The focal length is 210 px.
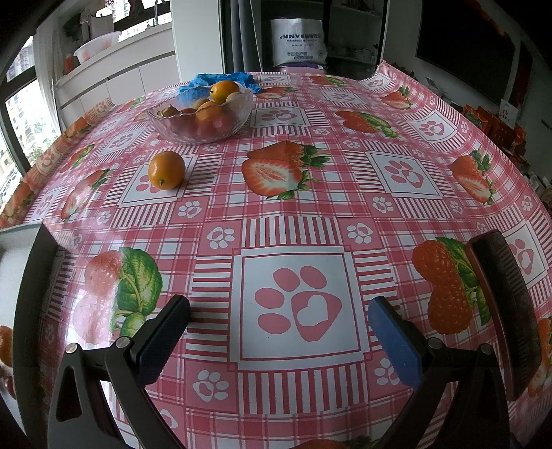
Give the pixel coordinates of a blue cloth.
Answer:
(224,80)

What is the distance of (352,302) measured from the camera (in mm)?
100

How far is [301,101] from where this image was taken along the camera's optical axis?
0.259 meters

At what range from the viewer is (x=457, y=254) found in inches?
4.51

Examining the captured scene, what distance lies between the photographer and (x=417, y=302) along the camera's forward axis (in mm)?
98

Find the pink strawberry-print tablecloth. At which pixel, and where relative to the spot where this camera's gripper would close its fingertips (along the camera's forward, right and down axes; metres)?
(292, 193), offset (0.015, 0.011, -0.064)

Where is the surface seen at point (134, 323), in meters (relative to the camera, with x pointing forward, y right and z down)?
(0.090, -0.079, 0.048)

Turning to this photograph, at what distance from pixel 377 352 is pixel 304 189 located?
11.4 cm

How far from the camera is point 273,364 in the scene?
83 mm

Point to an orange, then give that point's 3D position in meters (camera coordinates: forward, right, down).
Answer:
(166,169), at (0.134, -0.080, -0.048)

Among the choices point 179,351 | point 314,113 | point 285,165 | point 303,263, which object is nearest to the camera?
point 179,351

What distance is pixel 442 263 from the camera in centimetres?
11.1

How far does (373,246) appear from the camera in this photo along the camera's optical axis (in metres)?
0.120

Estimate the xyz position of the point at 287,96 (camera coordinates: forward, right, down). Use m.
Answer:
(0.273, 0.014, -0.210)

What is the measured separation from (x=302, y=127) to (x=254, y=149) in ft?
0.216

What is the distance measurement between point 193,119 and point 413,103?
34.0cm

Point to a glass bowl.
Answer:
(203,117)

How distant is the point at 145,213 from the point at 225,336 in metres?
0.109

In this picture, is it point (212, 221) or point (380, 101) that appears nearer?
point (212, 221)

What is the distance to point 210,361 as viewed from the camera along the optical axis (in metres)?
0.083

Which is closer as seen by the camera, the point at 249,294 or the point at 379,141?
the point at 249,294
